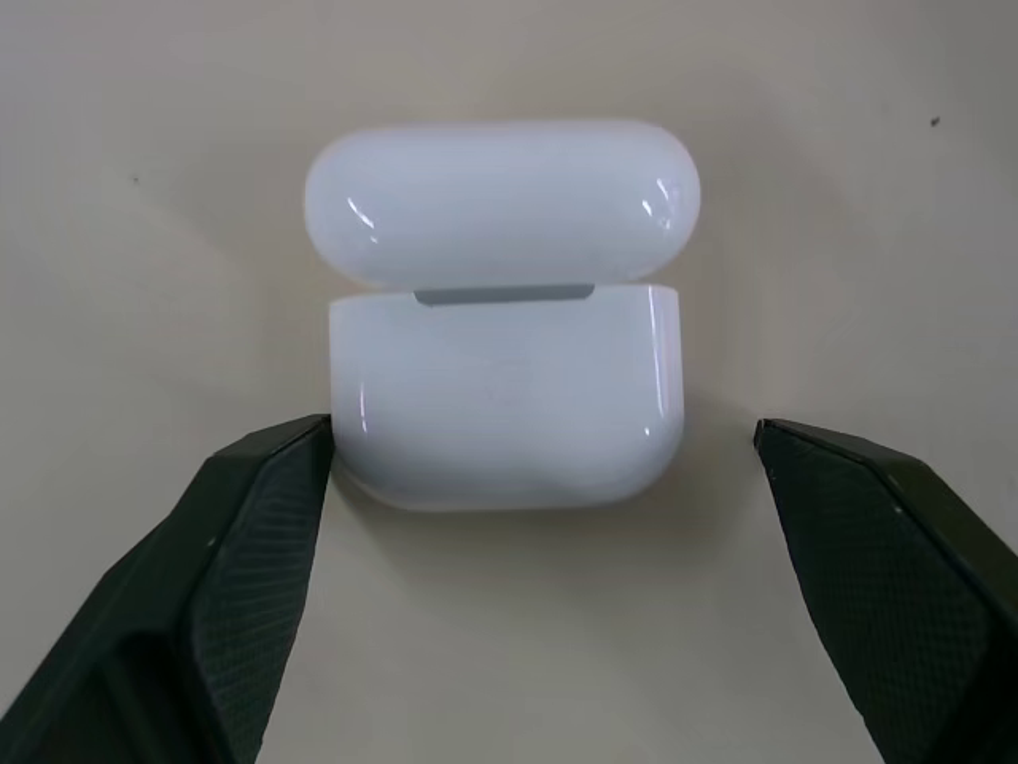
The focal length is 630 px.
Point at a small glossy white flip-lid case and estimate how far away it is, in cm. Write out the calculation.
Location: (514, 382)
Endpoints: (500, 123), (509, 508)
Apparent size = √((509 - 500)² + (508 - 123)²) = 385 px
True size ≈ 5.3 cm
Distance = focal length × true size / apparent size = 630 × 5.3 / 385 = 8.7 cm
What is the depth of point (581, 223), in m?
0.074
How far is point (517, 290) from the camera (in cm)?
8.8
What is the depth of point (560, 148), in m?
0.075
